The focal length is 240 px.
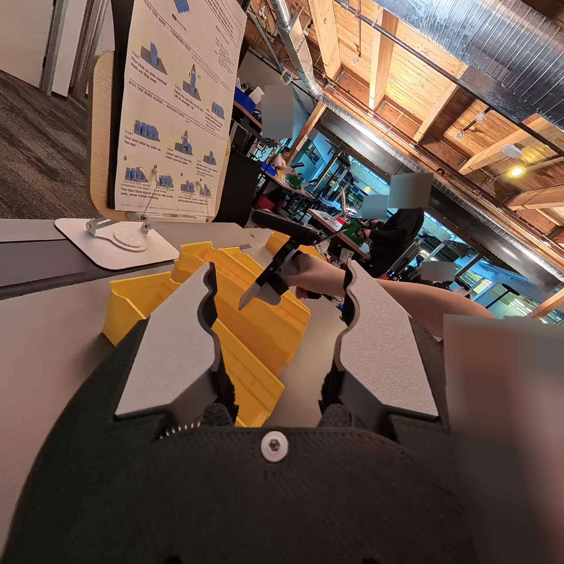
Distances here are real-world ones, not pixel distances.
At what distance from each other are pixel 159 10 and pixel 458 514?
57.1 centimetres

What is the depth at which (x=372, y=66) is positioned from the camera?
395.4 cm

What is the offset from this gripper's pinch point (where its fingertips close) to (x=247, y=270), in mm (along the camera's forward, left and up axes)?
(353, 74, 10)

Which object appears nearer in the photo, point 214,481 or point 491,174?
point 214,481

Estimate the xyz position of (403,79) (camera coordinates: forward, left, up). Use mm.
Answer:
(4377, -2242, 3747)

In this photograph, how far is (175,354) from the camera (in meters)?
0.075

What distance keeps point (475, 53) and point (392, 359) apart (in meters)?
3.070

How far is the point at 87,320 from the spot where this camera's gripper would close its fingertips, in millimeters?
382

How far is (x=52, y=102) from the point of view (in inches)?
111.98

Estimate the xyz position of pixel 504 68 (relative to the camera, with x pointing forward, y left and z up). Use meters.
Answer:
(1.893, -1.780, 1.712)

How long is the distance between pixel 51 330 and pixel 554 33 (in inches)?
124.71

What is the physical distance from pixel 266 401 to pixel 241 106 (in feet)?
8.431

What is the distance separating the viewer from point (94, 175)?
0.350 m

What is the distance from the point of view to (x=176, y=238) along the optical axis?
723 millimetres

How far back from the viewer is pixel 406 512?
41 millimetres

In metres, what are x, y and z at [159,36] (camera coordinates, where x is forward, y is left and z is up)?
(0.358, 0.185, 0.371)

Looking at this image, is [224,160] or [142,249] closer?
[142,249]

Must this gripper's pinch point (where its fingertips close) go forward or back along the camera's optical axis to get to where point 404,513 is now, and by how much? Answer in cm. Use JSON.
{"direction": "back", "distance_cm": 11.1}

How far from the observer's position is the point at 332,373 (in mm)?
76

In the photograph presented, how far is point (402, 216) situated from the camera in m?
2.310

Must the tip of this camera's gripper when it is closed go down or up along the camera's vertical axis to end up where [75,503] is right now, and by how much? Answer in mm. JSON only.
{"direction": "down", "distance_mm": 57}

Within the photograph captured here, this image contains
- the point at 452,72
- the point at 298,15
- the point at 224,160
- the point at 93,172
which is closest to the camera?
the point at 93,172

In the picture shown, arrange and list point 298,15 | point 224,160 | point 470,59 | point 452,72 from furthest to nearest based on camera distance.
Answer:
point 298,15 > point 452,72 > point 470,59 > point 224,160

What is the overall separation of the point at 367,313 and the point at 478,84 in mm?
3257

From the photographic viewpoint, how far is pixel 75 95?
340.3 cm

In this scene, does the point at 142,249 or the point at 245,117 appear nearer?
the point at 142,249

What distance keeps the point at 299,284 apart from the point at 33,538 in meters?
0.381
